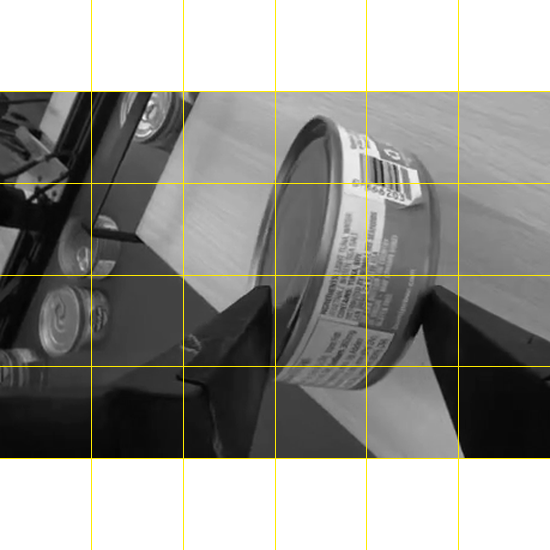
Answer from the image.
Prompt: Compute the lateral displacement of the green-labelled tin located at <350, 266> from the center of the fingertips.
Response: 0.3 centimeters left.

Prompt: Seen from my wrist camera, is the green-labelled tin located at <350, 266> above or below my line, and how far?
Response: 1.7 centimeters up.

